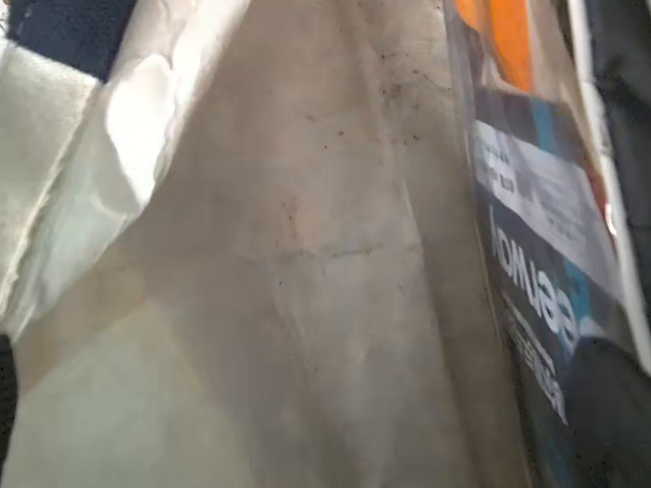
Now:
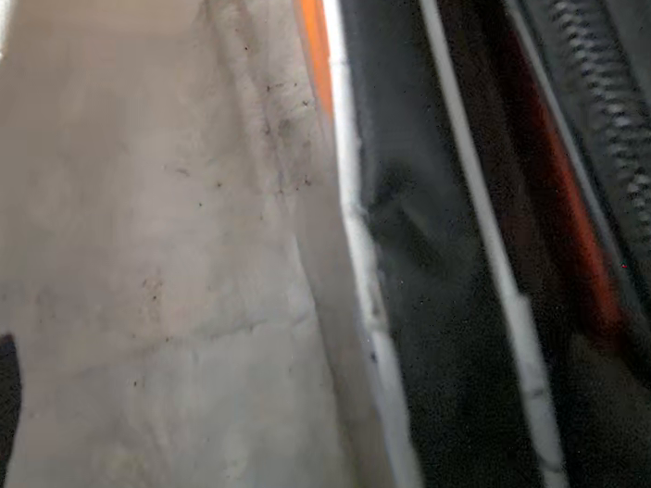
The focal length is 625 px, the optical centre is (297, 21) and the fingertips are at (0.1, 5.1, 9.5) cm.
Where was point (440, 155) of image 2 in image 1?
[647, 46]
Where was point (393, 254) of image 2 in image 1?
[615, 109]
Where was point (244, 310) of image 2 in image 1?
[364, 235]
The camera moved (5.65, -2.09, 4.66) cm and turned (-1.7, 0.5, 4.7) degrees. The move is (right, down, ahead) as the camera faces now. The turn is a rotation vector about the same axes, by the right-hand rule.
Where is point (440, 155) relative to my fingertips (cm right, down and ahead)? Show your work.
Same point in image 1: (647, 46)
Lens distortion: small
With the camera's turn undone = (647, 46) rotated by (1.7, -0.5, -4.7) degrees = (640, -1)
Shift in x = 640 − 440 = 200 px
Pixels from centre = 640 − 297 = 343 px
Depth = (focal length × move right − pixels from centre × move ahead) ÷ shift = (625 × 5.65 − 343 × 4.66) ÷ 200 = (3531.25 − 1598.38) ÷ 200 = 1932.87 ÷ 200 = 9.7 cm
Right of the camera ≈ 2.2 cm
Down from the camera ≈ 1.9 cm
Offset = (right, down, depth) − fingertips = (2.2, 1.9, 9.7) − (0.1, 5.1, 9.5) = (2.1, -3.2, 0.2) cm
Is that point where the fingertips would close? no
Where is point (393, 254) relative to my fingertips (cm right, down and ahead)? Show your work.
Same point in image 1: (615, 109)
Lens distortion: small
With the camera's turn undone = (615, 109) rotated by (1.7, -0.5, -4.7) degrees = (613, 64)
Shift in x = 613 − 393 = 220 px
Pixels from centre = 613 − 297 = 316 px
Depth = (focal length × move right − pixels from centre × move ahead) ÷ shift = (625 × 5.65 − 316 × 4.66) ÷ 220 = (3531.25 − 1472.56) ÷ 220 = 2058.69 ÷ 220 = 9.4 cm
Right of the camera ≈ 1.4 cm
Down from the camera ≈ 3.3 cm
Offset = (right, down, depth) − fingertips = (1.4, 3.3, 9.4) − (0.1, 5.1, 9.5) = (1.3, -1.8, -0.1) cm
Is that point where the fingertips would close? maybe
